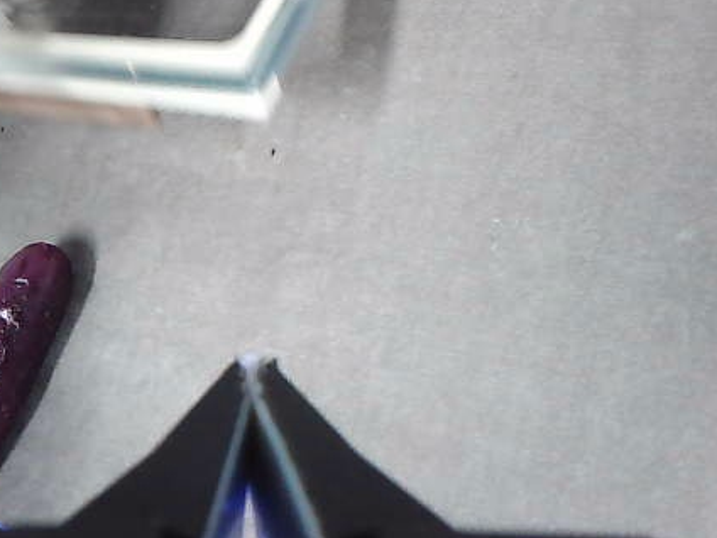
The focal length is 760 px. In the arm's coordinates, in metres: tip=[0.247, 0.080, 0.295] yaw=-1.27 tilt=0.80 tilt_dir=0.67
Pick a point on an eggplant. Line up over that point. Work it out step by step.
Eggplant: pixel (32, 285)
Going straight down, the gripper lands at: (450, 473)
Offset right in the image ≈ -0.237 m
Offset up in the image ≈ 0.110 m
Image right, in the arm's axes = (cos(yaw), sin(yaw)) = (cos(-1.27), sin(-1.27)) = (0.296, -0.955)
Image up, in the arm's axes = (-sin(yaw), cos(yaw)) = (0.955, 0.296)
Move = offset right × image right + offset up × image up = -0.237 × (0.296, -0.955) + 0.110 × (0.955, 0.296) = (0.035, 0.259) m
Target = tip + move = (0.247, 0.080) + (0.035, 0.259) = (0.282, 0.339) m
Distance to move = √(0.035² + 0.259²) = 0.261 m
Lined up before moving (within 0.02 m)? 0.261 ≥ 0.02, so no
